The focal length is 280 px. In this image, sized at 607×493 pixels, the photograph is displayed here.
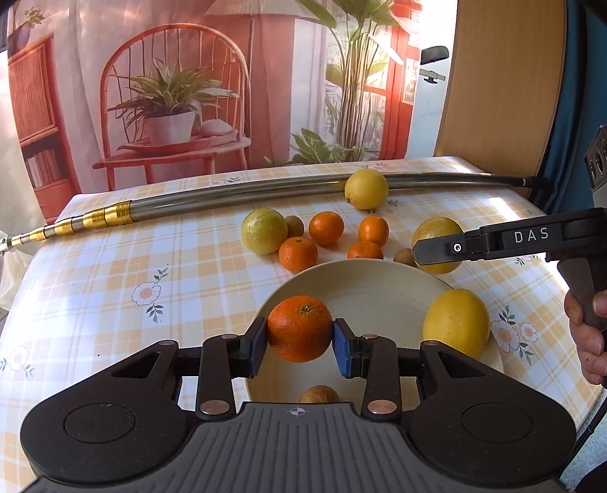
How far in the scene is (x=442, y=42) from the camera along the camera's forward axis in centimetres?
68.5

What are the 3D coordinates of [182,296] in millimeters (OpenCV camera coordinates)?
(-107, 38, 246)

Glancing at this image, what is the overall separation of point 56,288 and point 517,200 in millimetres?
788

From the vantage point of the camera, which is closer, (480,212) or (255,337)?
(255,337)

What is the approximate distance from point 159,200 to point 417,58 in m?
0.808

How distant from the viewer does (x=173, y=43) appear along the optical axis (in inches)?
19.52

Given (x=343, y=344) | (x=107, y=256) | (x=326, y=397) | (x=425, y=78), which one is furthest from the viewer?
(x=425, y=78)

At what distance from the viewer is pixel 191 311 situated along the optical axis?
23.4 cm

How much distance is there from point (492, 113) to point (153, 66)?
34.54 inches

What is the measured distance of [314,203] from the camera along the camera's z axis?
0.386 m

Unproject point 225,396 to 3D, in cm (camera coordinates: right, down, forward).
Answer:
(-1.8, 3.6, 6.4)

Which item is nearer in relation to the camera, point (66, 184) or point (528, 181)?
point (528, 181)

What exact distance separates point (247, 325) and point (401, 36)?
848mm

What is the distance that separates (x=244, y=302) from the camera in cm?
24.6

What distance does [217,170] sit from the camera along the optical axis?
76.0 cm

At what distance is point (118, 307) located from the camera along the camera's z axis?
0.228m

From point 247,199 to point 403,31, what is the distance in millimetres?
712

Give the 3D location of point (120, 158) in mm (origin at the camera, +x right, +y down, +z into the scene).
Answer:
(-501, -274, 650)

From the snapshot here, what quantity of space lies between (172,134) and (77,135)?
0.296 metres

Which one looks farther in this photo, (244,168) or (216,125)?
(244,168)

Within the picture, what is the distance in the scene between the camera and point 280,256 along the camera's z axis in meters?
0.268

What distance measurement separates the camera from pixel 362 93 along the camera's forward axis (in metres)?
0.697

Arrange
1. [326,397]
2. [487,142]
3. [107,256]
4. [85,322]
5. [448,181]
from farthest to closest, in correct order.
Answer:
1. [487,142]
2. [448,181]
3. [107,256]
4. [85,322]
5. [326,397]
